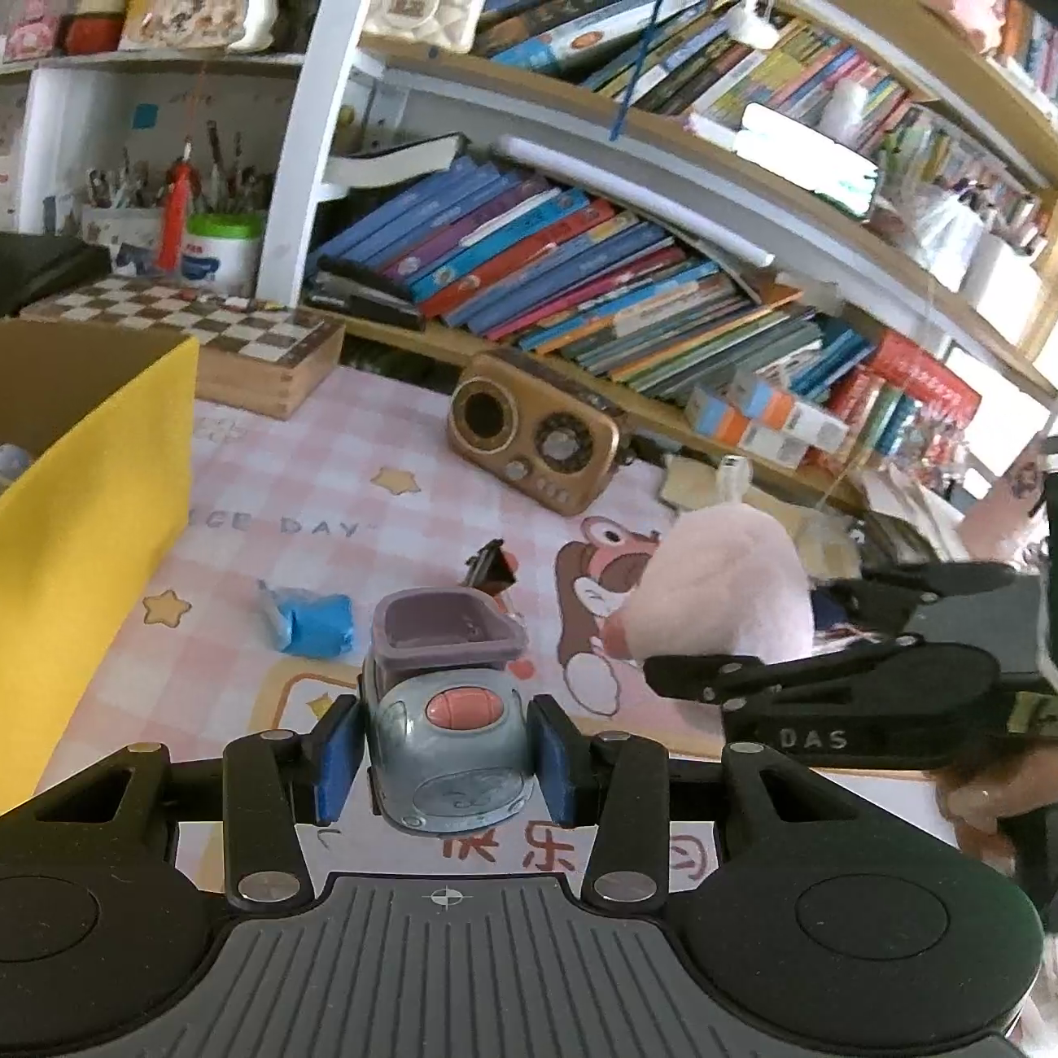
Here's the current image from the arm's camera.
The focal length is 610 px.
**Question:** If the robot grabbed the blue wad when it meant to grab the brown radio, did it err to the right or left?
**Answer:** left

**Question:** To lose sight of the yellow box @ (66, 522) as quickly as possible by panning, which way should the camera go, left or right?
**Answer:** right

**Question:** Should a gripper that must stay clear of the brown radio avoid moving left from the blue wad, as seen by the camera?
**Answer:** no

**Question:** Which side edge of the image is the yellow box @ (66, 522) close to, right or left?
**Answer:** left

